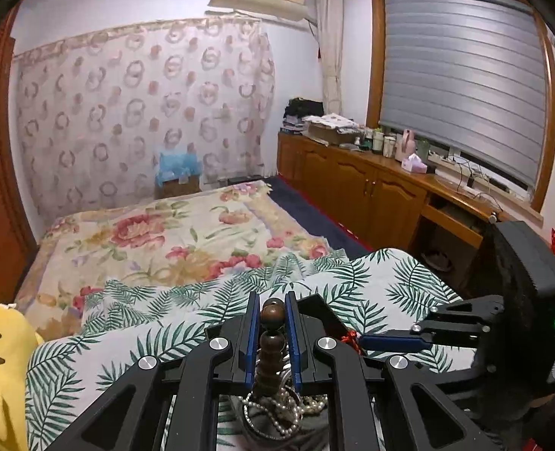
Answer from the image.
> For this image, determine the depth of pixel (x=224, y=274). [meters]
0.725 m.
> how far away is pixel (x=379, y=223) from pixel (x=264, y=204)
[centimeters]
75.7 cm.
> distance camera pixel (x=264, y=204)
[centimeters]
121.7 cm.
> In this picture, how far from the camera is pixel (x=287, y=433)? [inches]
5.6 in.
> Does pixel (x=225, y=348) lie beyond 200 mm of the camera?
No.
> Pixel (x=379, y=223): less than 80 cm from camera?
No.
